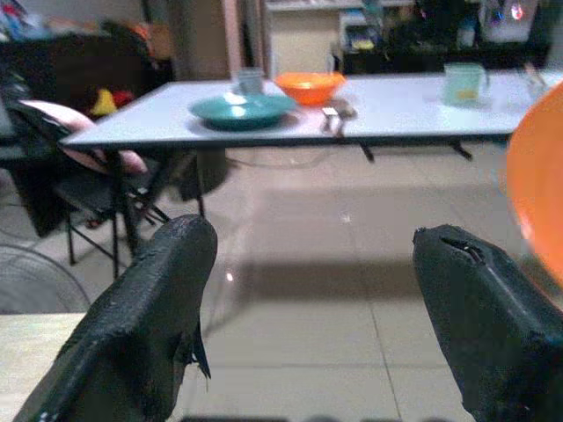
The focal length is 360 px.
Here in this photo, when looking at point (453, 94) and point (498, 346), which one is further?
point (453, 94)

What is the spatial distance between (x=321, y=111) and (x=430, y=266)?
0.76 meters

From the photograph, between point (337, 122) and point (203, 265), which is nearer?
point (203, 265)

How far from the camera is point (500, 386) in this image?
0.06 meters

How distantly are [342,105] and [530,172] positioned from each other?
2.069ft

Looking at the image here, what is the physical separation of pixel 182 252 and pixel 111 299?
1.9 centimetres

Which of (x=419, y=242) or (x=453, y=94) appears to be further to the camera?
(x=453, y=94)

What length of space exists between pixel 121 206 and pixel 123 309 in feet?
2.87

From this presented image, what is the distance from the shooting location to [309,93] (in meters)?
0.83

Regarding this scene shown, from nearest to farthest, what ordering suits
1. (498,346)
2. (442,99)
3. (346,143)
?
(498,346) < (346,143) < (442,99)

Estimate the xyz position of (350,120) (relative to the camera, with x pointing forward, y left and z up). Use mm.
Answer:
(764, -141, 194)

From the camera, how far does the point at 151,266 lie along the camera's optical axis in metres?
0.07

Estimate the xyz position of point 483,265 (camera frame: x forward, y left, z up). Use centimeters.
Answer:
(7.2, -4.0, -1.1)

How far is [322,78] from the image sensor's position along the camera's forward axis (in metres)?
0.90

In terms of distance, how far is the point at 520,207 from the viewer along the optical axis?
0.26 meters

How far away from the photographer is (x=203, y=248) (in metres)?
0.09

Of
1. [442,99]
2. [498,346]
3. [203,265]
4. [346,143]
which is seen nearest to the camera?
[498,346]

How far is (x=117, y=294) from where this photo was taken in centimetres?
6.3

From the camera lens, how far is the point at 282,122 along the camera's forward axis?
756mm

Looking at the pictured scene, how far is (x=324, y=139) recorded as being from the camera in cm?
67.8

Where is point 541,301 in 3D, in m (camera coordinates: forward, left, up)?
(0.063, -0.045, -0.016)

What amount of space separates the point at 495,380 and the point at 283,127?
700 mm
